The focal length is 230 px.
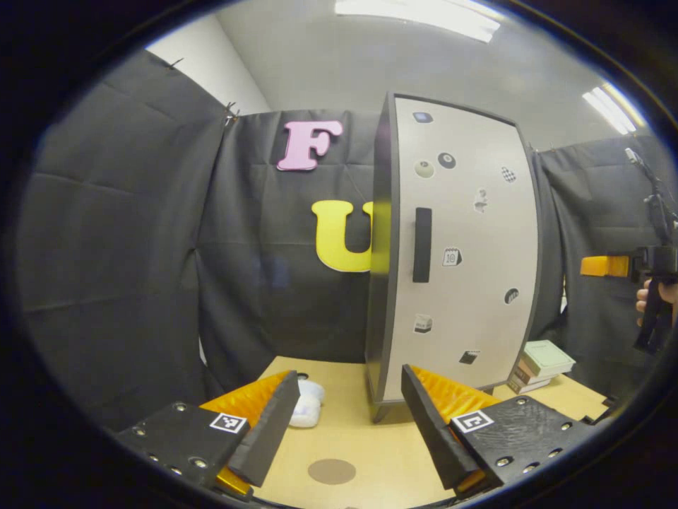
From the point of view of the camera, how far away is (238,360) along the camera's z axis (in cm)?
87.3

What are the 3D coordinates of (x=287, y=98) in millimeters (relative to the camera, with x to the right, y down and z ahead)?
(-603, -1998, 1925)

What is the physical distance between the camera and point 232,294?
2.923ft

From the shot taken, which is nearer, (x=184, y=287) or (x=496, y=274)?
(x=496, y=274)

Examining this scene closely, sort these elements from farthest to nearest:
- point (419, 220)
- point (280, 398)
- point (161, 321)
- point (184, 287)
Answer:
point (184, 287), point (161, 321), point (419, 220), point (280, 398)

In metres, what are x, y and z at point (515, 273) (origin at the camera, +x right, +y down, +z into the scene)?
(0.406, 0.049, 0.404)

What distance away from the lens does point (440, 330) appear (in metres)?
0.418

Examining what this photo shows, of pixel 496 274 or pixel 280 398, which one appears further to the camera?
pixel 496 274

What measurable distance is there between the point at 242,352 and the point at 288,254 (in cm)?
56.0

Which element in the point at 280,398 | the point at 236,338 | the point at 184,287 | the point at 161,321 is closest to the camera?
the point at 280,398

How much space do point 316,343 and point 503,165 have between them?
3.245 ft

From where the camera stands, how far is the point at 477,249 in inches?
16.11

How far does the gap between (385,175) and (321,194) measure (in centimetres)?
47.7

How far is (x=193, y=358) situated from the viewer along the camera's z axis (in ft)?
2.410

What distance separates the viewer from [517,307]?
1.323 ft

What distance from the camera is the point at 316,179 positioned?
0.934 metres

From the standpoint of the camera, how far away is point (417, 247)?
1.309 ft

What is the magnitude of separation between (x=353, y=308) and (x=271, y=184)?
70.6cm

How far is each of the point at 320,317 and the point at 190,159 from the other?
0.980 m

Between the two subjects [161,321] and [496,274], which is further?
[161,321]

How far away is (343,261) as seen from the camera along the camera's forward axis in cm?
90.1

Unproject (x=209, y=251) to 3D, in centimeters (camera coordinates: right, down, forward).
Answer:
(-57.4, -1.9, 88.2)

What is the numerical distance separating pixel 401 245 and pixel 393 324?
18.2cm
